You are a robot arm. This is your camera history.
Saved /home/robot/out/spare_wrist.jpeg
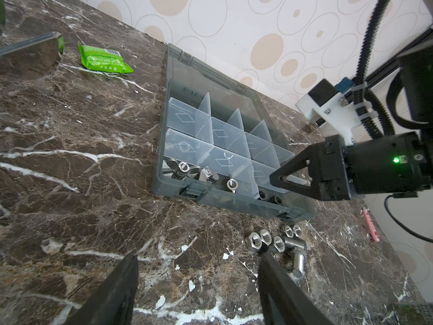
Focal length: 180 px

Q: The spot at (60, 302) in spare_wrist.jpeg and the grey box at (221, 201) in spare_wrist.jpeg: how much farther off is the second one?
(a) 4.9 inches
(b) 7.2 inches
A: (a) 4.9 inches
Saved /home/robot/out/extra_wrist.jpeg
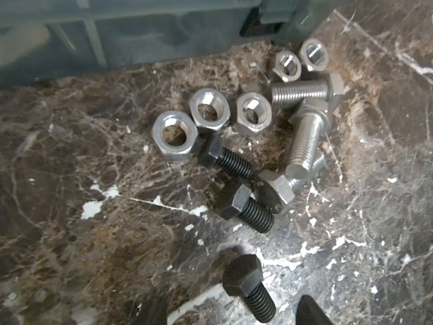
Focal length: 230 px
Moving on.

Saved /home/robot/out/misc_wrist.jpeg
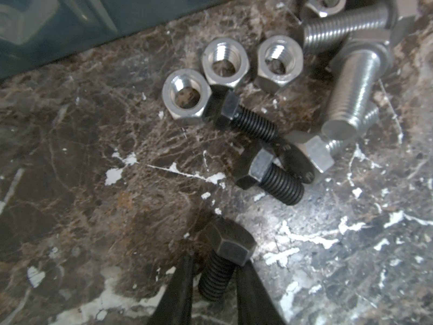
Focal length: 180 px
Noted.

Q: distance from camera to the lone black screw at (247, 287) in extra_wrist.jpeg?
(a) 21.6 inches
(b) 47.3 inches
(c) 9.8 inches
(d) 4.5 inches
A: (d) 4.5 inches
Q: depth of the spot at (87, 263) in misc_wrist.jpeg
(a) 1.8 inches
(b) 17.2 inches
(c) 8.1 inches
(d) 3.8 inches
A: (d) 3.8 inches
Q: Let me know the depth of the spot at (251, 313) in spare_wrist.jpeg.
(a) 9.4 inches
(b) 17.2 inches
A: (a) 9.4 inches
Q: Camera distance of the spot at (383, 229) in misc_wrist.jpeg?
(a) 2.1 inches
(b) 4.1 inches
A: (b) 4.1 inches
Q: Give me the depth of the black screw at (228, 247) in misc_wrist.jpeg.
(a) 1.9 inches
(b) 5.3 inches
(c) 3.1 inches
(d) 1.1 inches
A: (c) 3.1 inches
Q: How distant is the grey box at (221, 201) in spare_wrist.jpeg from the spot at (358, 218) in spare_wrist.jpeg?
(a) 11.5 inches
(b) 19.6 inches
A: (b) 19.6 inches
